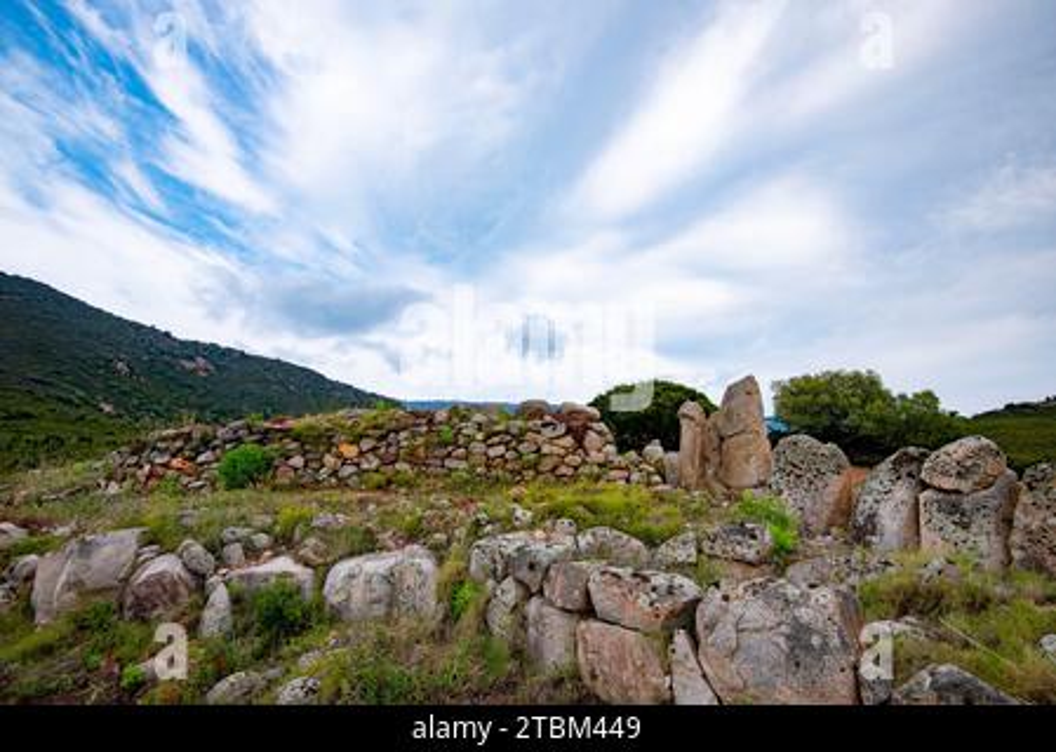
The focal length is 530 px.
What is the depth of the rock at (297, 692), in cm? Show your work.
Endpoints: (277, 691), (319, 689)
Real span ≈ 29.1 cm
Apparent span = √((319 - 277)² + (691 - 689)²) = 42 px
Depth = focal length × real span / apparent span = 530 × 29.1 / 42 = 367.2 cm
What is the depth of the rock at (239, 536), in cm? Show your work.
Endpoints: (220, 534), (255, 533)
Real span ≈ 38.6 cm
Apparent span = √((255 - 220)² + (534 - 533)²) = 35 px
Depth = focal length × real span / apparent span = 530 × 38.6 / 35 = 584.5 cm
